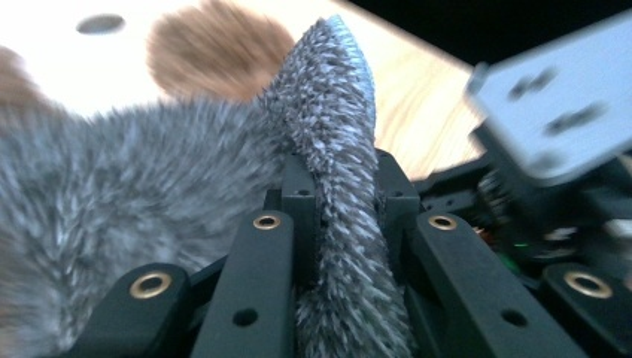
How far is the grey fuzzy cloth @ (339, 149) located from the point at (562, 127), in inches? About 2.8 inches
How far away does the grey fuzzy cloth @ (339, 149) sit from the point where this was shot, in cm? About 9.1 centimetres
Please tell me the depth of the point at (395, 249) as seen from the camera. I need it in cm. About 8.5 centimetres
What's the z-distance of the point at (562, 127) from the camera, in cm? About 10.0 centimetres
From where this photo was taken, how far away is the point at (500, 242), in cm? About 14.4 centimetres
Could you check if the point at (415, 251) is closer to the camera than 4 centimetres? No
